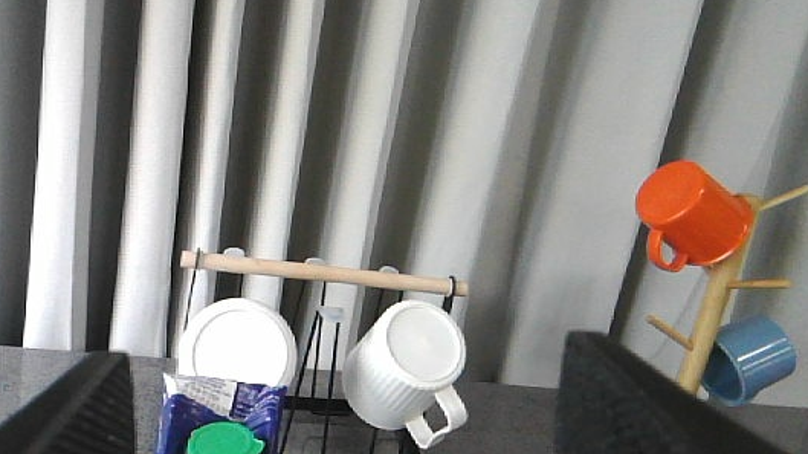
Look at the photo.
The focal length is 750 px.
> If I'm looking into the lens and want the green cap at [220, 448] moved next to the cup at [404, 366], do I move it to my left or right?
left
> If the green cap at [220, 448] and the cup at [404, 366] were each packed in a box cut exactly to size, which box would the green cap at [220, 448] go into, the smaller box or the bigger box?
the smaller box
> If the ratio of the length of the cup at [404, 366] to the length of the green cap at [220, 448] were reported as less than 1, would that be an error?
yes
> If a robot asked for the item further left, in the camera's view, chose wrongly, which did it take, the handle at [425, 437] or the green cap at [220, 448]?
the handle
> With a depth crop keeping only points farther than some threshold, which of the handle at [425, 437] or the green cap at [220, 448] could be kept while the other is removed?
the handle
